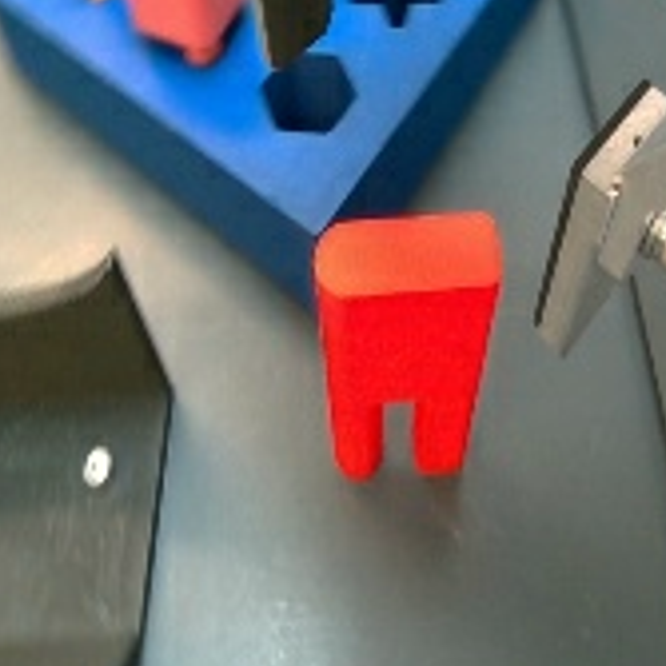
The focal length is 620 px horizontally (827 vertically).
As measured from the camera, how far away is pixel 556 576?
0.768 feet

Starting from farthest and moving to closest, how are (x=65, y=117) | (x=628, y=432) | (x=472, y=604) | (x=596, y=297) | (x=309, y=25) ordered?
(x=65, y=117)
(x=628, y=432)
(x=472, y=604)
(x=309, y=25)
(x=596, y=297)

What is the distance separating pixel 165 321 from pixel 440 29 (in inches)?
6.46

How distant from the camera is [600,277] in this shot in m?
0.120

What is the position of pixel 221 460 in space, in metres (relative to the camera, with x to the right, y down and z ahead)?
(-0.045, 0.039, 0.262)

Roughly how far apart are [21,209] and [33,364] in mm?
101

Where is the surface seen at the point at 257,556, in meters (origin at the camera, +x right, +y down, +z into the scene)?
(-0.028, 0.064, 0.246)

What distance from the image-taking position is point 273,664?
230 mm

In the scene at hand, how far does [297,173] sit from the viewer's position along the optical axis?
0.255 meters

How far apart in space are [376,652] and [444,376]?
0.273 ft

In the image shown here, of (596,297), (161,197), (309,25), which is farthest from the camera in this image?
(161,197)

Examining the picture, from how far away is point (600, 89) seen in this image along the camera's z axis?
0.316m

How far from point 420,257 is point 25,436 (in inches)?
7.09

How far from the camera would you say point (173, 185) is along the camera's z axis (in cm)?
30.9

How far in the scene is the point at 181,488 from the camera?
0.259 meters

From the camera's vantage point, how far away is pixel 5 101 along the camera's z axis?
35.5 centimetres

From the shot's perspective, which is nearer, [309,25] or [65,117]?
[309,25]

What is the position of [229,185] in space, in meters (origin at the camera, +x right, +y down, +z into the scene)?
(-0.044, -0.048, 0.267)

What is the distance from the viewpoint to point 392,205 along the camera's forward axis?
0.296 m

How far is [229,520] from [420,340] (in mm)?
108

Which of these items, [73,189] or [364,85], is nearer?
[364,85]

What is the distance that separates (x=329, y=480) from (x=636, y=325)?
0.148 metres

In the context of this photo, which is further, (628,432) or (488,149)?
(488,149)
